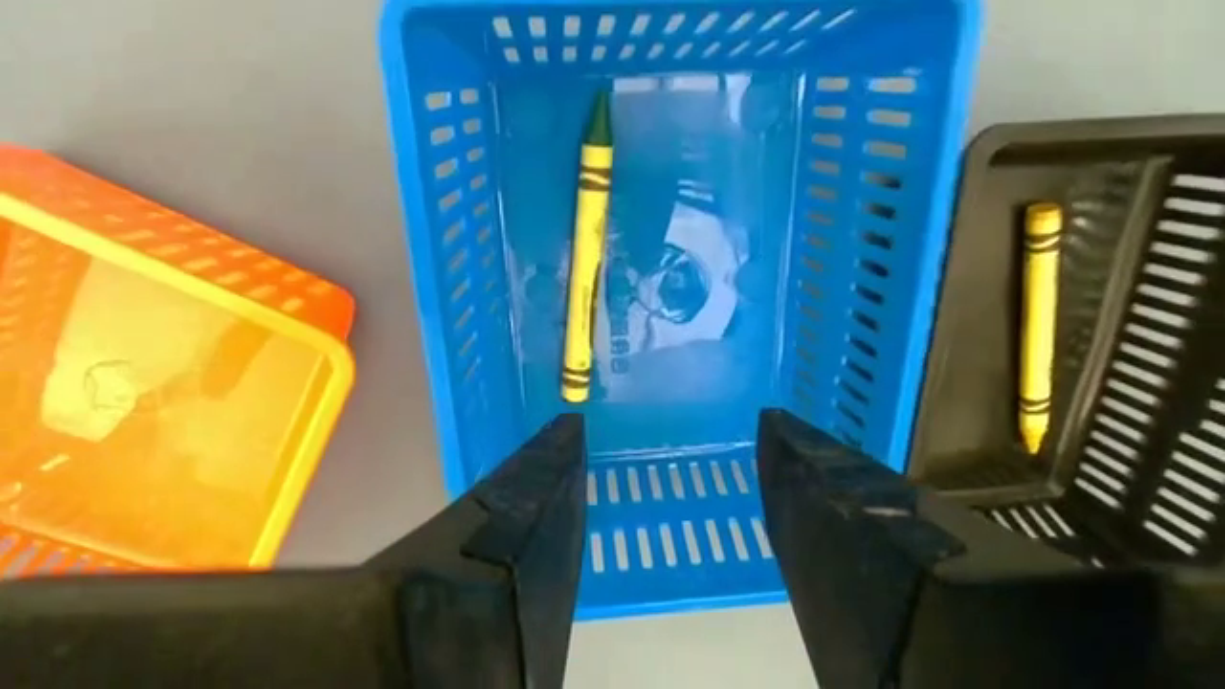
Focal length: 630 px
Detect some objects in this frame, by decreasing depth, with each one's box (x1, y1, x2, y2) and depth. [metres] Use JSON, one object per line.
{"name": "black plastic basket", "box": [909, 117, 1225, 565], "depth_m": 0.213}
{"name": "orange plastic basket", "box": [0, 145, 354, 576], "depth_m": 0.192}
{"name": "yellow crayon", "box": [1018, 203, 1062, 454], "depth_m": 0.186}
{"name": "blue plastic basket", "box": [381, 0, 978, 618], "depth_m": 0.183}
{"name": "yellow crayon", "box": [561, 92, 612, 402], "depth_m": 0.167}

